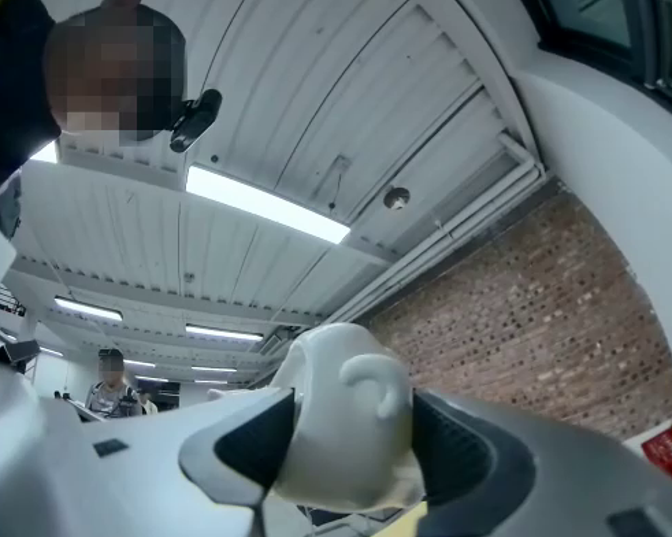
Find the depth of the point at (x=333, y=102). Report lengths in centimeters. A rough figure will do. around 116 centimeters
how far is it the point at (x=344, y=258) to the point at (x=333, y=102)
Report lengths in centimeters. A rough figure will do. around 161 centimeters
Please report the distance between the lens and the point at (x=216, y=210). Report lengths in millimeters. around 1669 millimeters
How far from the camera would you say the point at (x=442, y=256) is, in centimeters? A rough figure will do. around 203 centimeters
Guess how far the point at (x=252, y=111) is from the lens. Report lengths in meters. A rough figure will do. around 1.13 meters
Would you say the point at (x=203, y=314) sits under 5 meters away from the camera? yes
